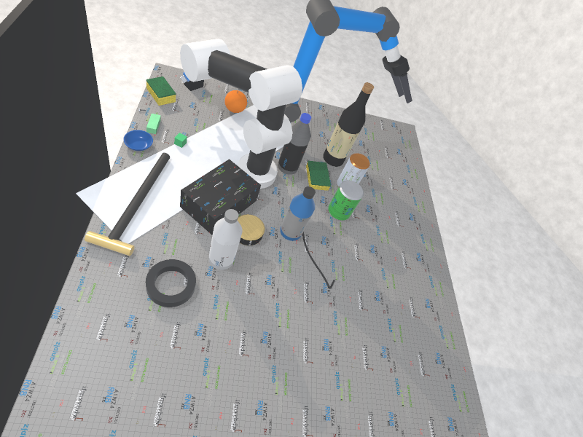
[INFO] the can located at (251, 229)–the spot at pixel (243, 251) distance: 0.06 m
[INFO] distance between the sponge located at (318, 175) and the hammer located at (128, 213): 0.57 m
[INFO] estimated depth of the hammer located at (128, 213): 1.00 m
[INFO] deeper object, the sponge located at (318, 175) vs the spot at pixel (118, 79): the spot at pixel (118, 79)
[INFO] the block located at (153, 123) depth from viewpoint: 1.21 m
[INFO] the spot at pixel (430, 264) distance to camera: 1.19 m
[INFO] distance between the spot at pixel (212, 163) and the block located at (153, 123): 0.22 m
